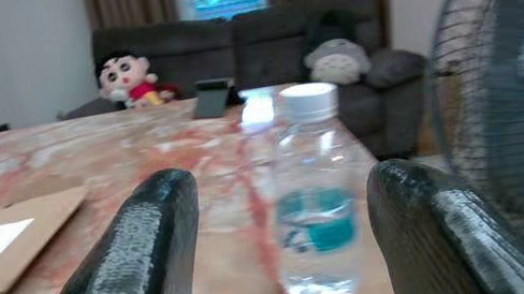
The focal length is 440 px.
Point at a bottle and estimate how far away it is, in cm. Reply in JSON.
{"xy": [318, 224], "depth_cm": 26.1}
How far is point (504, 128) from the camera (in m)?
0.371
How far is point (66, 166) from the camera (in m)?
0.715
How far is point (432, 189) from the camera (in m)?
0.070
